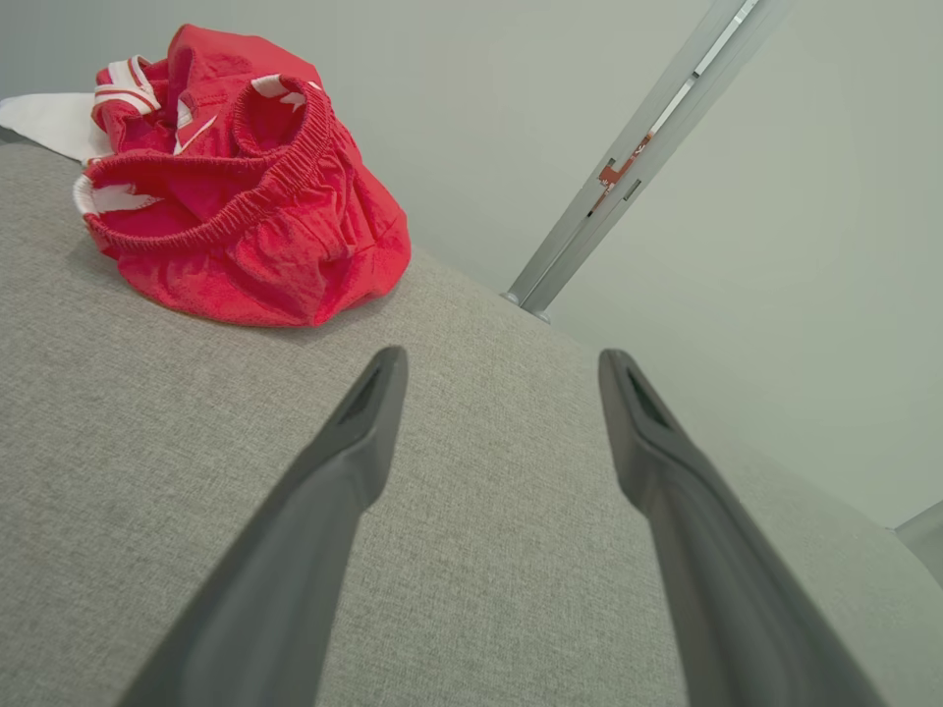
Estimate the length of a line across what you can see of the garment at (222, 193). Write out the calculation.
Real span ≈ 13.8 cm
Edge pixels: (116, 260), (339, 122)
Apparent span = √((339 − 116)² + (260 − 122)²) = 262 px
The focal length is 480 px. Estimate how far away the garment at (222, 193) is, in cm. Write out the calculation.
Distance = focal length × real span ÷ apparent span = 480 × 13.8 ÷ 262 = 25.3 cm
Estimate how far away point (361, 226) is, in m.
0.32
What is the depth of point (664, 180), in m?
0.69
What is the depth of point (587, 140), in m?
0.68
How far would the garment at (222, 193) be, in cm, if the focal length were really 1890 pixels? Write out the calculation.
Distance = focal length × real span ÷ apparent span = 1890 × 13.8 ÷ 262 = 99.5 cm
